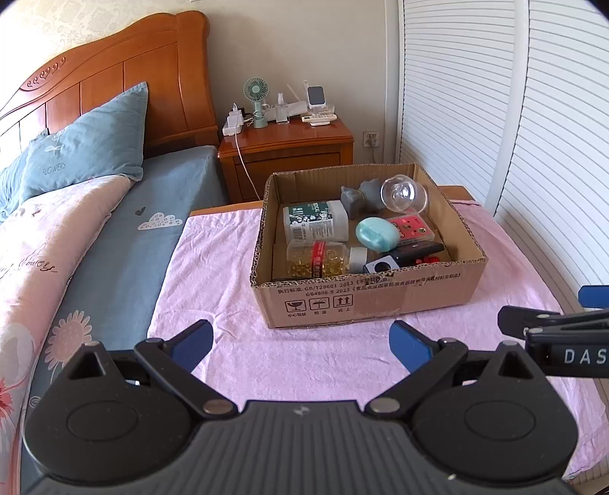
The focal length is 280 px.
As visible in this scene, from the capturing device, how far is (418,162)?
111.7cm

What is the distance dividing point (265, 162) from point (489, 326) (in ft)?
2.778

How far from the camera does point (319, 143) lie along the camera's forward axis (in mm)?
911

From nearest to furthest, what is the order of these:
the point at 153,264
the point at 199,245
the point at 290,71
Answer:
the point at 199,245, the point at 153,264, the point at 290,71

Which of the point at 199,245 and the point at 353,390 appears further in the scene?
the point at 199,245

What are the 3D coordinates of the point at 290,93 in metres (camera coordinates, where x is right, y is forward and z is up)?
(-0.041, 1.116, 0.724)

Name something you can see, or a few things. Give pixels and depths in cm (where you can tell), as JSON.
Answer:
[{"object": "open cardboard box", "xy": [365, 301], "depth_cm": 28.1}, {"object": "mint egg-shaped case", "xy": [377, 234], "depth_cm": 33.7}, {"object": "wooden nightstand", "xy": [286, 152], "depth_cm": 92.2}, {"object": "clear cup", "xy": [404, 194]}, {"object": "green label", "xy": [316, 223], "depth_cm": 35.3}, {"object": "pink card pack", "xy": [413, 227], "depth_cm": 37.3}]

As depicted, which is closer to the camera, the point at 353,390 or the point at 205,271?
the point at 353,390

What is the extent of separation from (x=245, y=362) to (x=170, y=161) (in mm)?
901

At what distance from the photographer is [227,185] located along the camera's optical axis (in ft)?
3.223

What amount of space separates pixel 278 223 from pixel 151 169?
74.9 cm

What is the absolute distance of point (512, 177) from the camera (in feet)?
1.737

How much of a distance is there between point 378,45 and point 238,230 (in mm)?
1147

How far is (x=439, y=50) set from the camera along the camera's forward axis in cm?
70.0

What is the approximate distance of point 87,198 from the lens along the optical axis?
0.621 m

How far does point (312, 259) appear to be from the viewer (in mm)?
313

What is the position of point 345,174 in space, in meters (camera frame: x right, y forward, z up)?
(0.073, 0.446, 0.132)

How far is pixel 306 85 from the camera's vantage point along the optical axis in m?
1.052
